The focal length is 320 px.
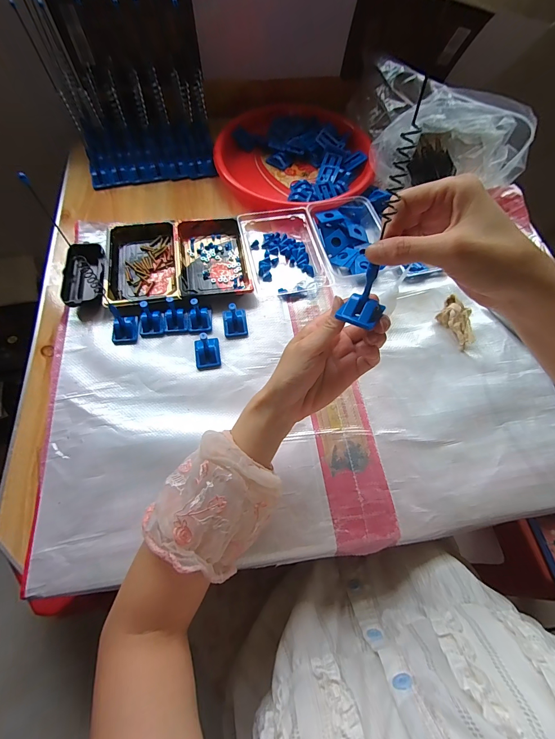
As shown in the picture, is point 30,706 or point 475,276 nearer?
point 475,276

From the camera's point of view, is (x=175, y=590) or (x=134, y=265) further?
(x=134, y=265)

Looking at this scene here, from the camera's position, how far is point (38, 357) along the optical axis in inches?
17.34

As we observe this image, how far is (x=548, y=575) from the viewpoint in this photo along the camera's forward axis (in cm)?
61.4

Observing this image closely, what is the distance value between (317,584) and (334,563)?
48mm

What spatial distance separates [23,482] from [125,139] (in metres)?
0.613

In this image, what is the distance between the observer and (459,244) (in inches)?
8.12

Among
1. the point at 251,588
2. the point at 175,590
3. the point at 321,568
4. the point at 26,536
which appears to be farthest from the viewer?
the point at 251,588

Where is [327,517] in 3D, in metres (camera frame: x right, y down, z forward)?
(0.058, 0.170, 0.365)

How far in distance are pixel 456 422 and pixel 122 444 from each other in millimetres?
426

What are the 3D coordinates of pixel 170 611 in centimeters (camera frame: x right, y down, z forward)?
(-9.4, 21.2, 27.8)

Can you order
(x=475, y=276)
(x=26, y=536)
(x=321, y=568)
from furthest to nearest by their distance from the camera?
1. (x=321, y=568)
2. (x=26, y=536)
3. (x=475, y=276)

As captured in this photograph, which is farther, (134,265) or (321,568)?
(134,265)

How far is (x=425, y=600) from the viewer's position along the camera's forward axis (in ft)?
1.123

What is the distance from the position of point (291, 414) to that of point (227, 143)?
1.926ft

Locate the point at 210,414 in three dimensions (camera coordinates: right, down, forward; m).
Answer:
(-0.087, 0.058, 0.413)

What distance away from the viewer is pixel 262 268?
522mm

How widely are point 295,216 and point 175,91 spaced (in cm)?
31.6

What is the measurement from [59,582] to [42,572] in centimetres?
2.1

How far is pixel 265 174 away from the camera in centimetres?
62.0

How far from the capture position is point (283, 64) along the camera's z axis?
26.39 inches

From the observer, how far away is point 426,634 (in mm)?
302

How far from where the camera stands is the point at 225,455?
0.286 metres
